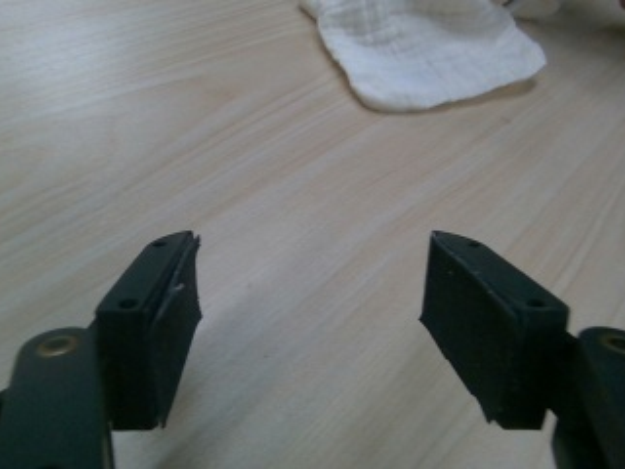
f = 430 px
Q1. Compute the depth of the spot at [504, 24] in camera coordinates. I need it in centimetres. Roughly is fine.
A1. 30

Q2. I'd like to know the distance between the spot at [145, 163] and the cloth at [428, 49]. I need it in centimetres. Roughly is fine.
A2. 19

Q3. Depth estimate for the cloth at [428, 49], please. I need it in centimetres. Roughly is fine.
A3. 26

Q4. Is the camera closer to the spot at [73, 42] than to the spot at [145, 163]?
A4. no

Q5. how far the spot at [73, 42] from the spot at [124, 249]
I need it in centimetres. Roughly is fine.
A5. 12

